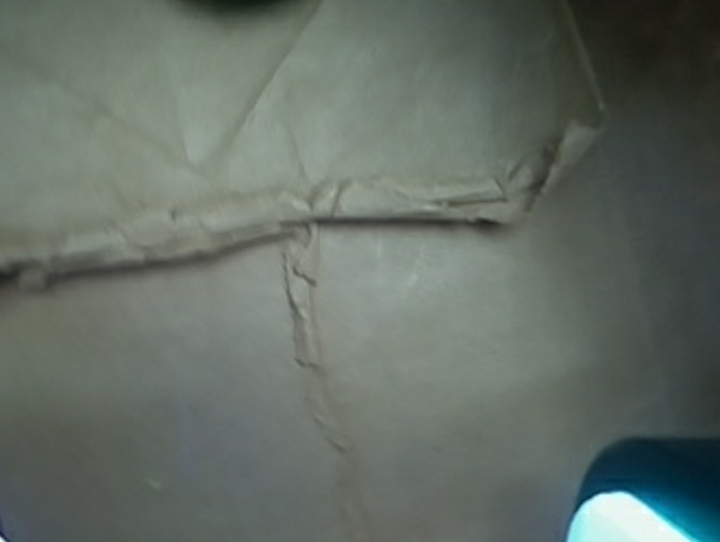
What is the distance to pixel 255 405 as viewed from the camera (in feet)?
0.42

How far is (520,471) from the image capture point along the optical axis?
0.14 metres

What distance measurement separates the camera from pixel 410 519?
0.13 m

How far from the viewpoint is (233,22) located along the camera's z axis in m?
0.14

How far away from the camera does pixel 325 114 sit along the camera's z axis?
0.14 metres

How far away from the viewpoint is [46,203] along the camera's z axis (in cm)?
12.3

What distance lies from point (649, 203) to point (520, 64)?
36mm

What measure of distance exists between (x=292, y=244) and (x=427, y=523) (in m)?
0.06

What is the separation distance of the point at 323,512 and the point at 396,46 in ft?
0.29

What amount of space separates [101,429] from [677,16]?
5.05 inches

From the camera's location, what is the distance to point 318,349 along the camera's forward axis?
131 mm

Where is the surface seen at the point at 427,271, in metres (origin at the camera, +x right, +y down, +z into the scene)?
(0.013, 0.000, 0.136)

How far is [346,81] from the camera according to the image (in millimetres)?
137

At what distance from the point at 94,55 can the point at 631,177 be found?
0.10 meters

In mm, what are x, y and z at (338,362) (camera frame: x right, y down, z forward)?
(-4, 17, 131)

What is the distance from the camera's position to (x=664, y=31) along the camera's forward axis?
138mm

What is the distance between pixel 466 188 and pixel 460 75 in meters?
0.02

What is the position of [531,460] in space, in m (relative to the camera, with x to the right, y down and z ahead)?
(0.032, 0.035, 0.136)
